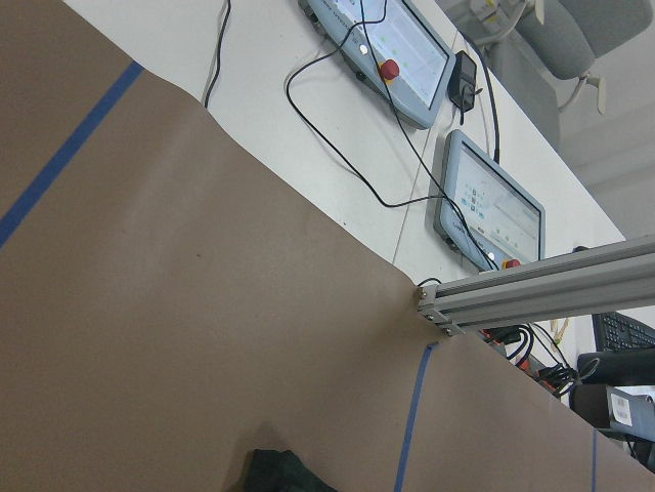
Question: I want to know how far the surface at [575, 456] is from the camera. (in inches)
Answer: 24.8

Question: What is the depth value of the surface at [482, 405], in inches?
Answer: 21.9

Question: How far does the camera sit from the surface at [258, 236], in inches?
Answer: 17.7

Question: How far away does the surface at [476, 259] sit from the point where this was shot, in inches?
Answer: 31.8

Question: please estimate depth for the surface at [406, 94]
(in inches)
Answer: 32.5

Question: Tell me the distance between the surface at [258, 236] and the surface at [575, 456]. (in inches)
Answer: 20.5

